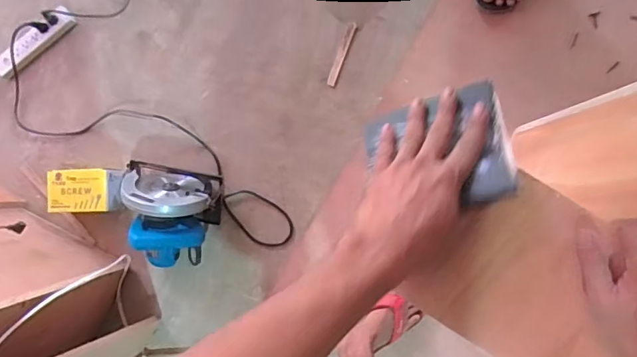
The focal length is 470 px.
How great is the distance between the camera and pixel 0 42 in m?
1.255

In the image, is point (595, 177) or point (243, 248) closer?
point (595, 177)

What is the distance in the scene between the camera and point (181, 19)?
1.192 m

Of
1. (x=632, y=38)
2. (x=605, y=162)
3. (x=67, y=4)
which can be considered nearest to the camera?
(x=605, y=162)

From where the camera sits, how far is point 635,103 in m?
0.599

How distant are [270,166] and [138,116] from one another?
36.1cm

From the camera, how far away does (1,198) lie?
1.141 m

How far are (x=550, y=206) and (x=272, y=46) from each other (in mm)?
877

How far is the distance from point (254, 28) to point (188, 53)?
0.587 ft

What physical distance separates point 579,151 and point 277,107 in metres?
0.708

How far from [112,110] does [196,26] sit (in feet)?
1.006

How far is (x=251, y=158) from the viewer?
1.192m

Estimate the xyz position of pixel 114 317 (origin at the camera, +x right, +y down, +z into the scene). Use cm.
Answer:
(-50.9, 34.8, 118.3)

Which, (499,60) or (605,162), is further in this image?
(499,60)

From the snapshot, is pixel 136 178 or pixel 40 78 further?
pixel 40 78

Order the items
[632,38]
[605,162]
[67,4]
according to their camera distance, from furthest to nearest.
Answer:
[67,4] → [632,38] → [605,162]

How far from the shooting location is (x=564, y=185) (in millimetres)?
671

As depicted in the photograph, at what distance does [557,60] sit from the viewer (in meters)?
1.109

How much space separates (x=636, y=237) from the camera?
0.422m

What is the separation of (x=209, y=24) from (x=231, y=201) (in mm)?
448

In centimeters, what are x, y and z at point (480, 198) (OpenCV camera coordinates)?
(13.7, 1.7, 40.0)

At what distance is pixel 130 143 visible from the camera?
1205 millimetres

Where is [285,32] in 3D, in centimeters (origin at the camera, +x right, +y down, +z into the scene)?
(-8.1, -35.8, 116.1)
